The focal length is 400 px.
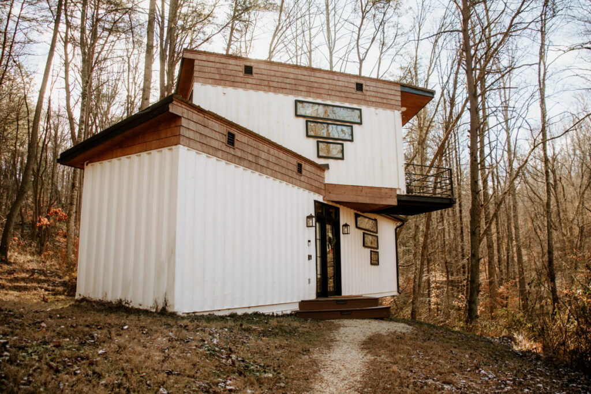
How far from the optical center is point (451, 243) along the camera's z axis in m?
22.0

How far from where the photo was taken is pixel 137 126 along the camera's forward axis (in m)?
6.69

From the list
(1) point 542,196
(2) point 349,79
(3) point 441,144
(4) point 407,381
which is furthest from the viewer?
(1) point 542,196

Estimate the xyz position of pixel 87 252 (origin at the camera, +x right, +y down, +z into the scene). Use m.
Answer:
(-3.88, 1.04, 7.52)

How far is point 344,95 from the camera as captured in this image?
456 inches

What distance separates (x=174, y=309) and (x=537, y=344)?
7.35 m

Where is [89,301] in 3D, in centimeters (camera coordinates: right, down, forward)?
(-357, 182, 699)

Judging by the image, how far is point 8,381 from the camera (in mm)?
2980

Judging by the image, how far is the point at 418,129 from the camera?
1962 cm

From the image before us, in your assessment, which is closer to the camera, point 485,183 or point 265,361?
point 265,361

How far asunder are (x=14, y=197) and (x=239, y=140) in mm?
18280

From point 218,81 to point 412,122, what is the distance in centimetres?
1276

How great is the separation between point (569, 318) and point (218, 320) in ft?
20.2

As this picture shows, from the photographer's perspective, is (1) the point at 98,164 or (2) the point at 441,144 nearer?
(1) the point at 98,164

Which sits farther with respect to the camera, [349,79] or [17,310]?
[349,79]

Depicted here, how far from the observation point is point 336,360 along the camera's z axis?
5602 millimetres

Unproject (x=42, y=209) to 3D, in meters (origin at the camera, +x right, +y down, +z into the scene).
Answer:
(-12.48, 0.60, 19.92)

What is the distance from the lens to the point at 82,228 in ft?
25.5

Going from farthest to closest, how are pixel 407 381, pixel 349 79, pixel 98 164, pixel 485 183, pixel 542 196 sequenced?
pixel 542 196, pixel 485 183, pixel 349 79, pixel 98 164, pixel 407 381

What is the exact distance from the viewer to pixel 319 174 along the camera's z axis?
10.8 meters

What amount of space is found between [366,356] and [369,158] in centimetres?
673

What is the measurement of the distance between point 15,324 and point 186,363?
185 centimetres

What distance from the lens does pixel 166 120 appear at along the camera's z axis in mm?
6676
